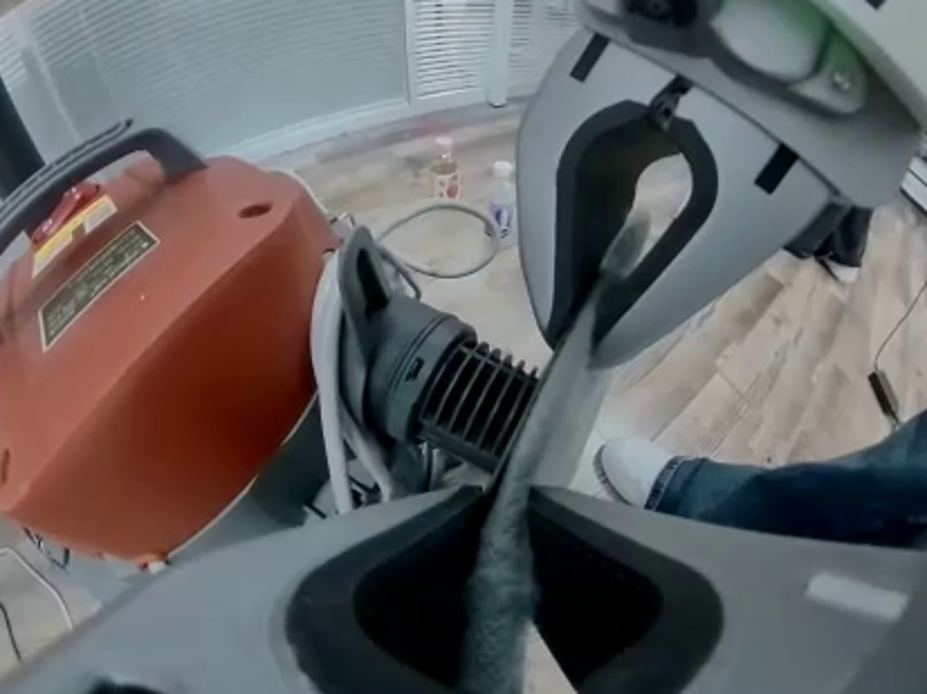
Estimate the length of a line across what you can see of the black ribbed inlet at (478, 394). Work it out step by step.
Physical size ≈ 4.3 cm
Edge pixels: (450, 452), (499, 354)
Size in pixels = √((499 - 450)² + (452 - 354)²) = 110 px
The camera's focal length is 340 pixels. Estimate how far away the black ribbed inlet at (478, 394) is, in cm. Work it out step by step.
Depth = focal length × physical size / size in pixels = 340 × 4.3 / 110 = 13.3 cm
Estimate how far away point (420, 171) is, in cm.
91.7
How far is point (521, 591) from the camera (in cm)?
8.3
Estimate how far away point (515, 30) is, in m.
1.08
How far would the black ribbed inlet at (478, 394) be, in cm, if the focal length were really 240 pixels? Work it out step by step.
Depth = focal length × physical size / size in pixels = 240 × 4.3 / 110 = 9.4 cm
